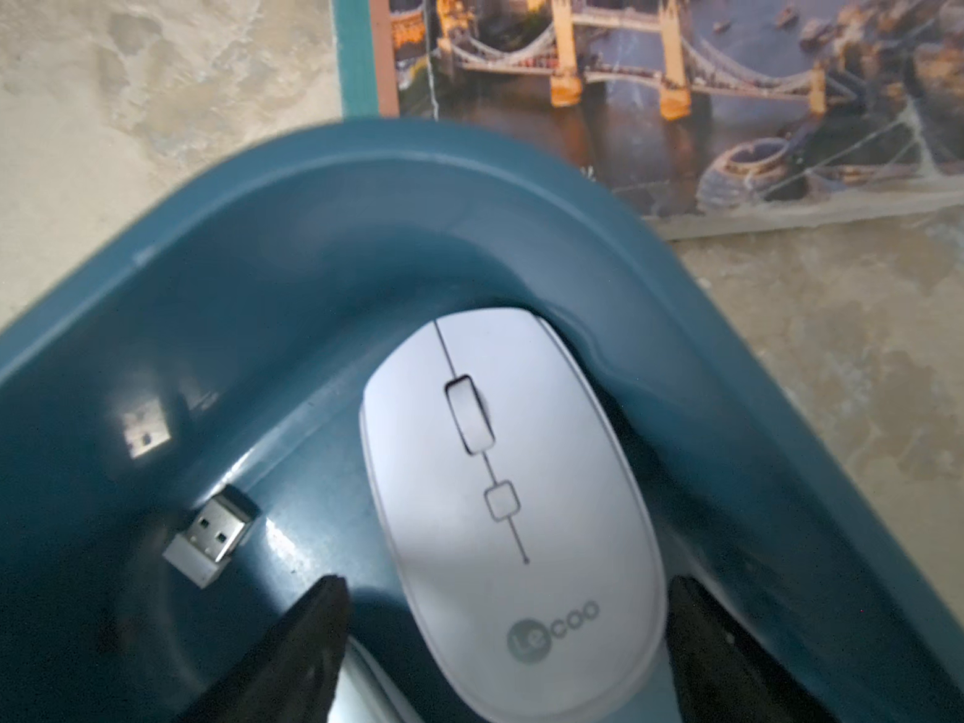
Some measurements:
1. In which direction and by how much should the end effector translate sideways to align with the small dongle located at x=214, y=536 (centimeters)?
8.2 cm to the left
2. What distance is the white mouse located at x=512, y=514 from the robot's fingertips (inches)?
0.9 in
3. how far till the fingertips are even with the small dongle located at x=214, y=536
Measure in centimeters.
2.1 cm
